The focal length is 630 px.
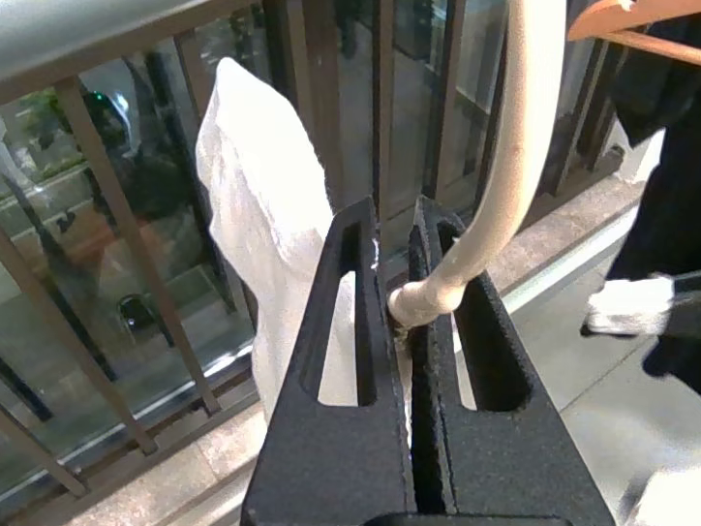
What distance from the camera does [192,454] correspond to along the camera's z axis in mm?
1120

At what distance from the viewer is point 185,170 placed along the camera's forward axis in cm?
81.7

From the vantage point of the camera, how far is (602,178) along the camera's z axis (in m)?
1.366

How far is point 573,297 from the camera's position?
1.514 metres

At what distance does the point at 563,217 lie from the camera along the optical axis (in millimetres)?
1308

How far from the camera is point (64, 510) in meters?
1.047

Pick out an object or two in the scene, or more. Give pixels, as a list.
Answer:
- rail [8,36]

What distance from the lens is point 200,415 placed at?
112.3cm
